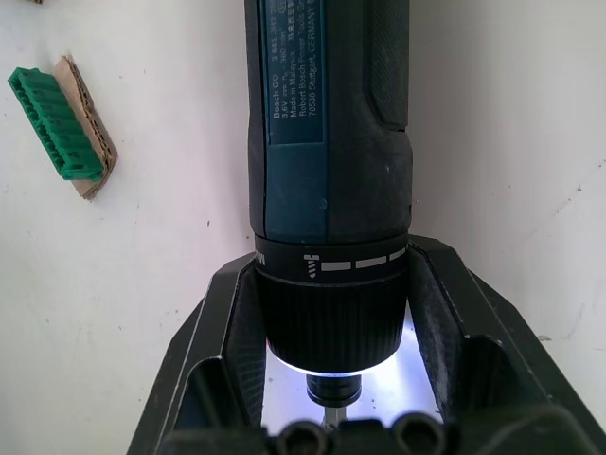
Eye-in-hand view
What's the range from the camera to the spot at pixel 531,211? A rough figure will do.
~10 cm
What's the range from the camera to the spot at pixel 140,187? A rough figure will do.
~16 cm
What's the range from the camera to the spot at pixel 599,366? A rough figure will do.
~10 cm
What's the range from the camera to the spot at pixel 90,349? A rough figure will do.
~19 cm
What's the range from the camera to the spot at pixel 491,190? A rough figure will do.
~10 cm
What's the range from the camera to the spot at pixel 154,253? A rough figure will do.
~16 cm
